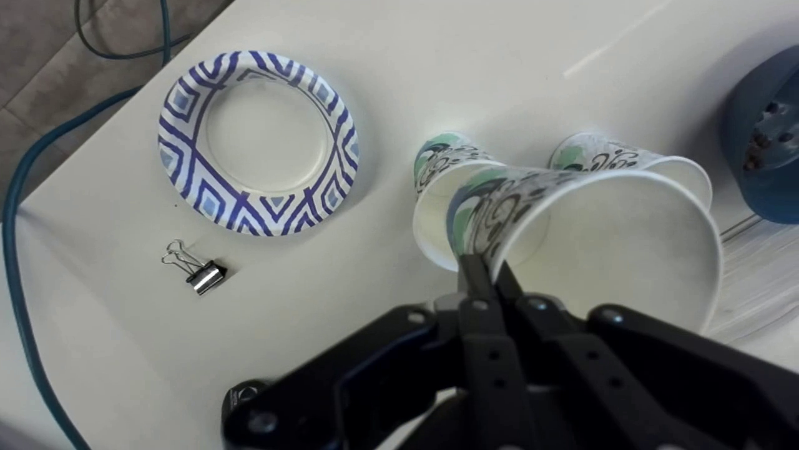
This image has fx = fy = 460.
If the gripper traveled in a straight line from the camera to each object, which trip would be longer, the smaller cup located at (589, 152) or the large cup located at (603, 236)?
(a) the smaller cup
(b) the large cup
a
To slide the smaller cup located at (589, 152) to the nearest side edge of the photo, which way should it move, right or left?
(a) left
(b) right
b
